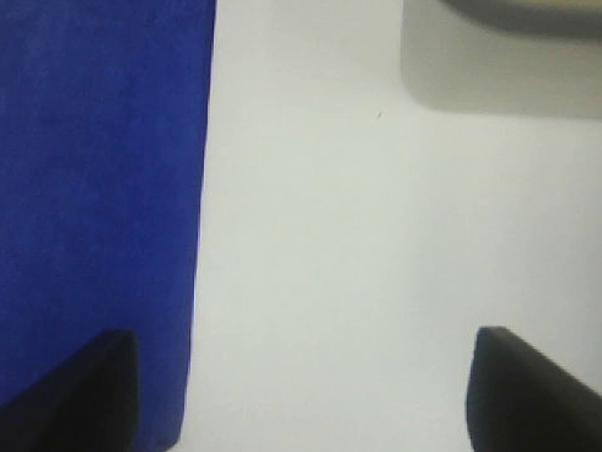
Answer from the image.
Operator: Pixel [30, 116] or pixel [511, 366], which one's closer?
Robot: pixel [511, 366]
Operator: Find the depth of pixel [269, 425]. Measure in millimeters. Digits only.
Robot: 411
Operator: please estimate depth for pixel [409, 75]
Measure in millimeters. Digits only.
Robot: 416
